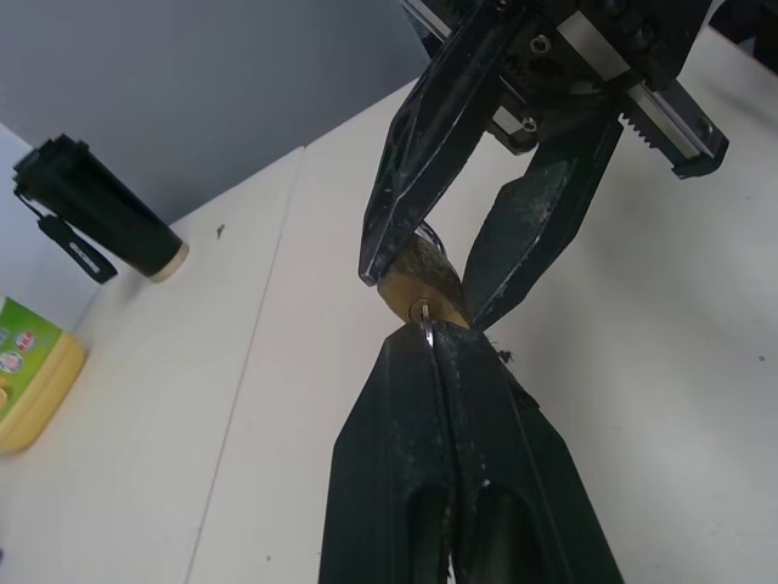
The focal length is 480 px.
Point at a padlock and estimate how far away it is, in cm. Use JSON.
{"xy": [418, 286], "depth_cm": 10.5}
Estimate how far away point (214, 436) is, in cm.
34.2
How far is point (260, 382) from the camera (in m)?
0.348
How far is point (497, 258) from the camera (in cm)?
11.7
